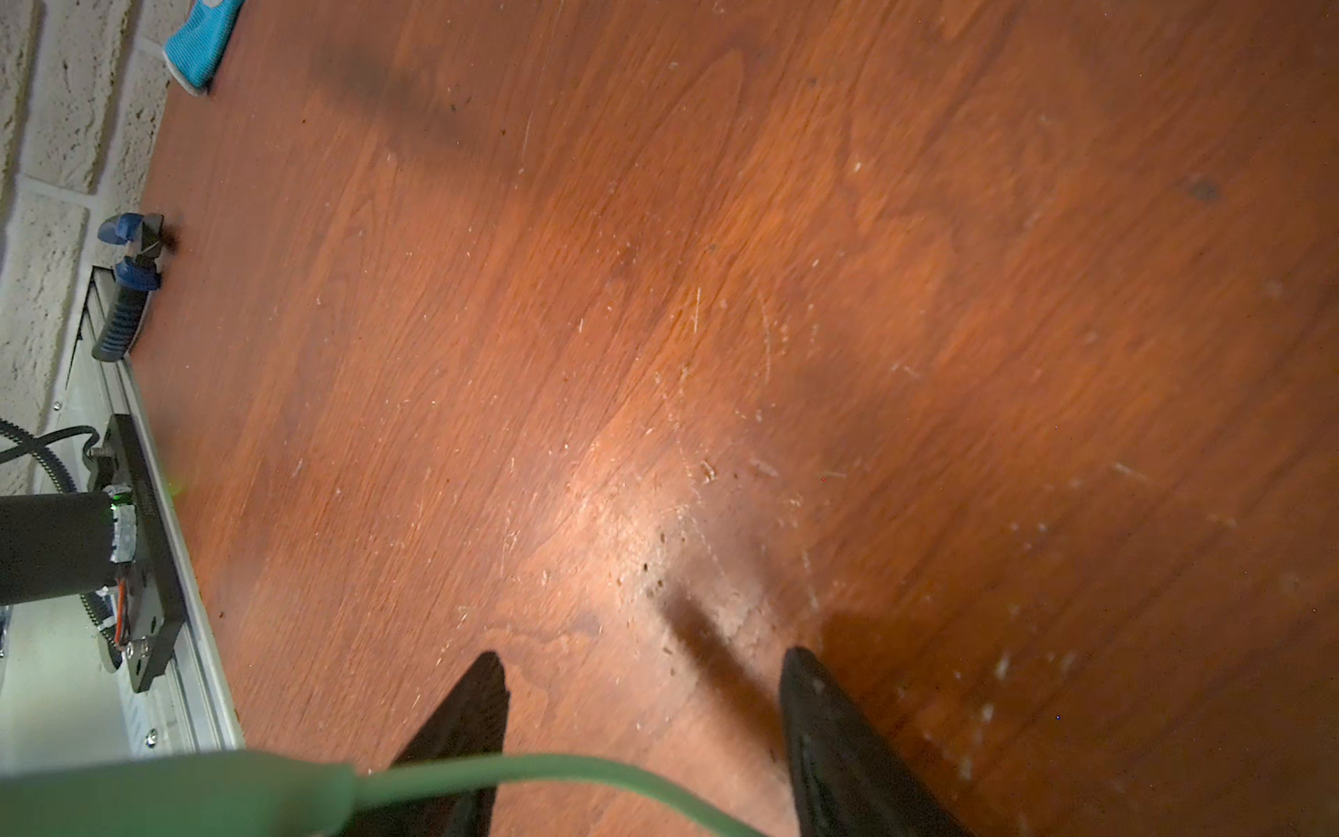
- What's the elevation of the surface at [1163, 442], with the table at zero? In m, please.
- Approx. 0.000 metres.
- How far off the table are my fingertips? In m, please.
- Approx. 0.025 metres.
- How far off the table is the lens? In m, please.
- Approx. 0.108 metres.
